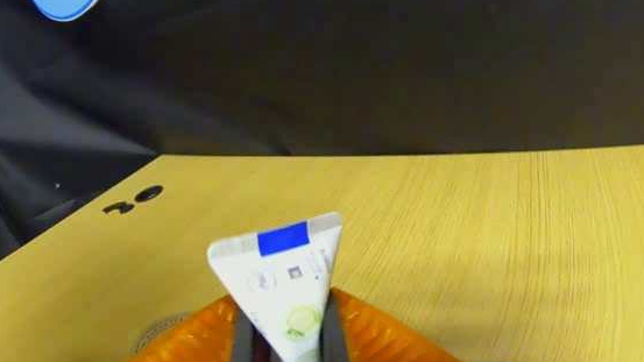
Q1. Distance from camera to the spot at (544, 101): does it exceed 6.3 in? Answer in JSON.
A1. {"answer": true}

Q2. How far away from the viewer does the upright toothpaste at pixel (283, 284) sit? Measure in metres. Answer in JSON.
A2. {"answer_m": 0.118}

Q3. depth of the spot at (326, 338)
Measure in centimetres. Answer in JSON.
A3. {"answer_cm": 11.0}

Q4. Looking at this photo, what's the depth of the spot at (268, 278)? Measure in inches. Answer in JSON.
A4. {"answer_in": 4.6}

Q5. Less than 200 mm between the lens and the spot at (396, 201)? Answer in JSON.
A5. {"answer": false}

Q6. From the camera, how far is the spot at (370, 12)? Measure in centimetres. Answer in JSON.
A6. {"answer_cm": 30.4}

